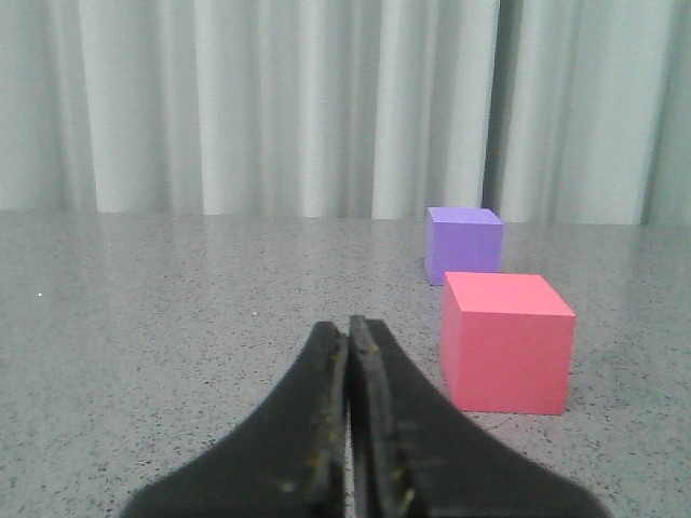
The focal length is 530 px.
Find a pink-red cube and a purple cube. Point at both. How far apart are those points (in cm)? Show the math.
Pink-red cube: pixel (506, 340), depth ≈ 28.4 cm
Purple cube: pixel (463, 244), depth ≈ 47.1 cm
Difference in the image plane ≈ 5.1 cm
Depth difference = 47.1 - 28.4 = 18.7 cm
Total distance = √(difference in the image plane² + depth difference²) = √(5.1² + 18.7²) = 19.4 cm
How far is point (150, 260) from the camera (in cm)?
53.8
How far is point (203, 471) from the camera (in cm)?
6.2
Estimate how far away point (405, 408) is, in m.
0.079
